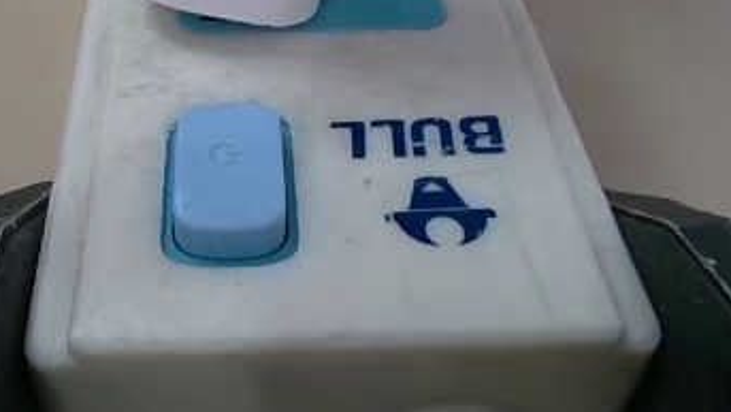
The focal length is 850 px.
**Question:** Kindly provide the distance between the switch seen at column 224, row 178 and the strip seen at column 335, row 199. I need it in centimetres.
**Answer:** Roughly 1.1 centimetres

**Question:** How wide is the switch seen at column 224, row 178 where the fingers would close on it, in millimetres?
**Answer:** Roughly 12 millimetres

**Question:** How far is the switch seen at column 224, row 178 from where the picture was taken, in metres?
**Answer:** Roughly 0.078 metres

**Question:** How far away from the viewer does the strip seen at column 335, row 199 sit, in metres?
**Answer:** Roughly 0.080 metres

